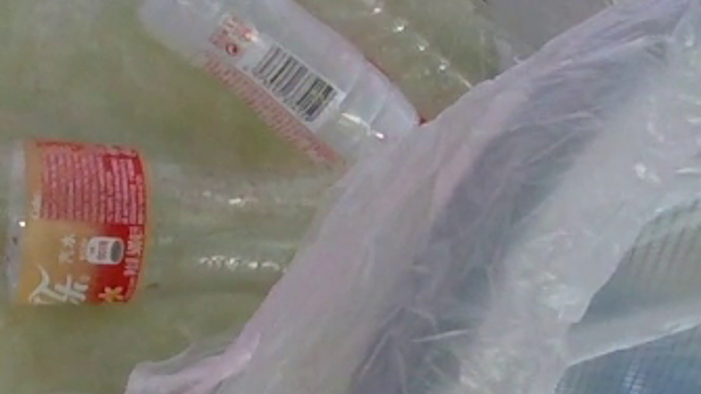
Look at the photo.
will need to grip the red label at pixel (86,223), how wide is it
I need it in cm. 4.2 centimetres.
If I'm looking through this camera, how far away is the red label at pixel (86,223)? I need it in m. 0.297 metres.
